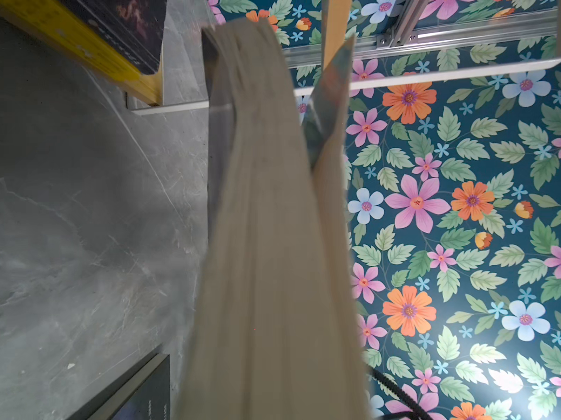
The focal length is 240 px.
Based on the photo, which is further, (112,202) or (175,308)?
(175,308)

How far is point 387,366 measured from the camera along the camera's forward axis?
637 millimetres

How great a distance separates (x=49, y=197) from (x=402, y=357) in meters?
0.77

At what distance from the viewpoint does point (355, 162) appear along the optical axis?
645 millimetres

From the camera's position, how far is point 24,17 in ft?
0.37

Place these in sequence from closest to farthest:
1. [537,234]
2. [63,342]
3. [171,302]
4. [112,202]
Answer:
[63,342] < [112,202] < [171,302] < [537,234]

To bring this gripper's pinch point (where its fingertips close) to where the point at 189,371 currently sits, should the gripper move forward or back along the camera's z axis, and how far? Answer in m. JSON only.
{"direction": "back", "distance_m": 0.029}

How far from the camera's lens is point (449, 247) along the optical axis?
0.61m

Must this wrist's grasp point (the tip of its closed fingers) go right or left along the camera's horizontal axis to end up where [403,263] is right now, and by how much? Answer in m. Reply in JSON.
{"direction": "right", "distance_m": 0.318}

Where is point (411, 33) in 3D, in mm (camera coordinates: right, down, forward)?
(305, -391, 591)

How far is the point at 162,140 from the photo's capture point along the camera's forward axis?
29.3 cm

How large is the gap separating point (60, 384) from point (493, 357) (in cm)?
82.8

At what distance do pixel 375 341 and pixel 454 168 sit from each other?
1.487ft

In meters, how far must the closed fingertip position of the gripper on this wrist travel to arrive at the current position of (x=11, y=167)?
0.19

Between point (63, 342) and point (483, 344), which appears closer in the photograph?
point (63, 342)

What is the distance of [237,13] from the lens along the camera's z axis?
1.650 ft

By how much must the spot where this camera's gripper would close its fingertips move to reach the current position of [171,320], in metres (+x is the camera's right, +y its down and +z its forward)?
(-0.145, 0.093, 0.223)

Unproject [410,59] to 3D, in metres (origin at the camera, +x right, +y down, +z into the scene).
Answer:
(0.322, -0.353, 0.626)

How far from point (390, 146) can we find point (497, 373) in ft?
1.86

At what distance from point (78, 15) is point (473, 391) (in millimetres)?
911

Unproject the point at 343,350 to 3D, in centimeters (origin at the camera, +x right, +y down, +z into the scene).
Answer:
(1.7, 3.8, 6.9)

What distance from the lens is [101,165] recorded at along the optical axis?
0.20m

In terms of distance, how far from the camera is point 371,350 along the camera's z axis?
0.64 m

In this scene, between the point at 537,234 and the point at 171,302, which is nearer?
the point at 171,302

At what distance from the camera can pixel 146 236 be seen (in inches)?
10.41

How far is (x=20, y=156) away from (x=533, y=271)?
888mm

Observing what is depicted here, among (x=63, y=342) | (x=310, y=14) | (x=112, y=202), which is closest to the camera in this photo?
(x=63, y=342)
